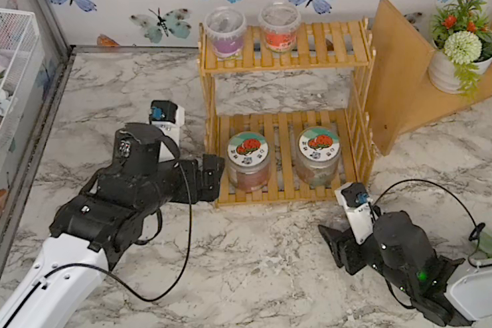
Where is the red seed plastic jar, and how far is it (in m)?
(280, 20), 0.805 m
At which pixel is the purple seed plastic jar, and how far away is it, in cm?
(226, 24), 80.1 cm
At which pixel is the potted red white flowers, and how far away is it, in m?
(465, 49), 0.921 m
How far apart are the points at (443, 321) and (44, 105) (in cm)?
97.2
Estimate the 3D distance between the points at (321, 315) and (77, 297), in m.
0.47
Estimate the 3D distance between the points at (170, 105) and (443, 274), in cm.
44.8
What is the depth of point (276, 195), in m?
0.96
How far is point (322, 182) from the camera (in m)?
0.96
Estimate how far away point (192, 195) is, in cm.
71.2
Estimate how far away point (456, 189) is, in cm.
99.2
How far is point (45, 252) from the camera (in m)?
0.52
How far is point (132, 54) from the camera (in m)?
1.23
